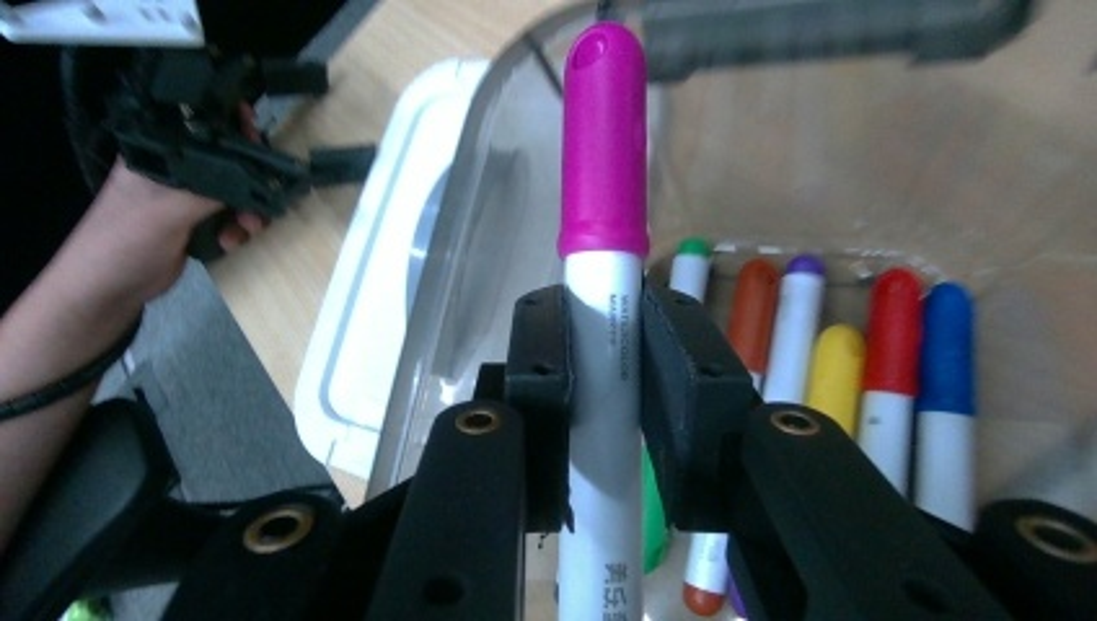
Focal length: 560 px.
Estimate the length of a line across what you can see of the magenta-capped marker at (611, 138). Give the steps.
Real size: about 1.6 cm
Opposite edges: (565, 138), (645, 138)
Size in the image = 645 - 565 = 80 px
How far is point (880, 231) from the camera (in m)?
0.227
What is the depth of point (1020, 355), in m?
0.199
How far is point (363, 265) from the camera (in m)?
0.325
